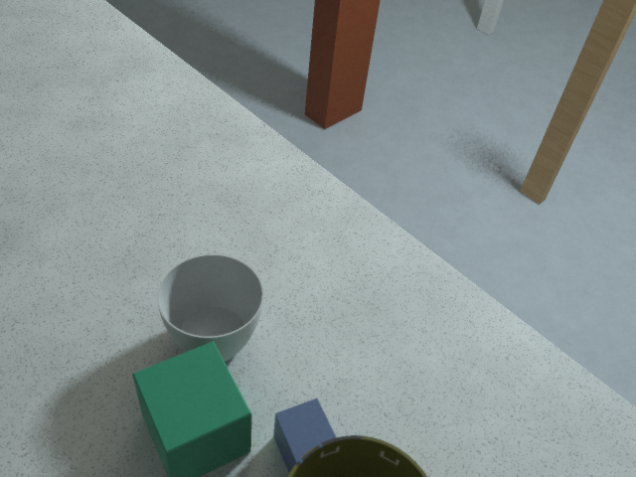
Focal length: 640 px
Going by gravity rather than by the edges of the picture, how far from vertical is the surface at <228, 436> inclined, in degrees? 0 deg
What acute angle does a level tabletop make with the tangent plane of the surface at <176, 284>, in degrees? 81 deg
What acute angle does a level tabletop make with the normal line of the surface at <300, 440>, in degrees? 90 deg
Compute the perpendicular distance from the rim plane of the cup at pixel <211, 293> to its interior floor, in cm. 5 cm
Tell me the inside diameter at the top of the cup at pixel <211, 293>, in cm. 7 cm
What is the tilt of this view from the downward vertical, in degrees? 43 deg
